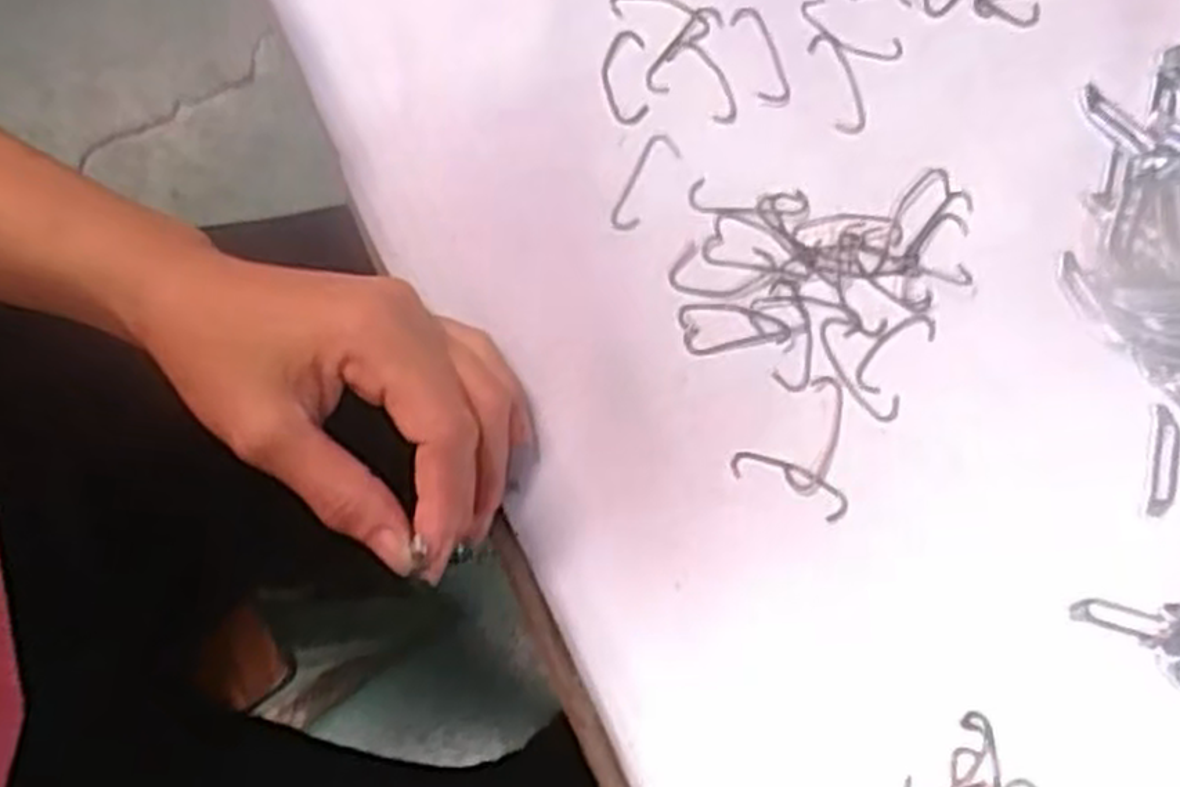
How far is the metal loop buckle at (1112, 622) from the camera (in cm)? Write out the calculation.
Endpoints: (1069, 610), (1166, 631)
True size ≈ 3.3 cm
Size in pixels = sqrt((1166 - 1069)^2 + (631 - 610)^2) = 99 px
Focal length ≈ 1060 px
Distance = focal length * true size / size in pixels = 1060 * 3.3 / 99 = 35.3 cm
